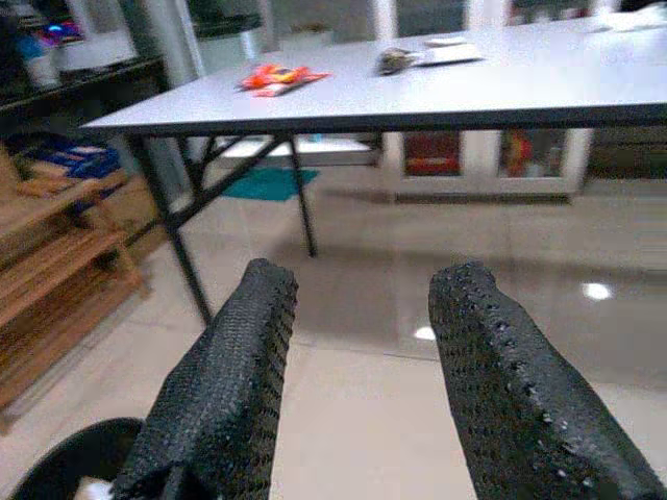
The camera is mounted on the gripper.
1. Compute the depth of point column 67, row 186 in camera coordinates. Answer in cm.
117.3 cm
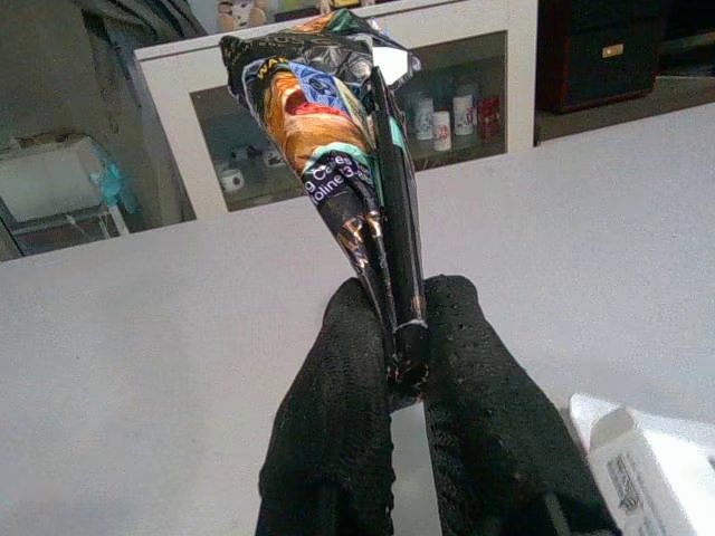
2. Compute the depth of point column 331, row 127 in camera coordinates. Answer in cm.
10.7 cm
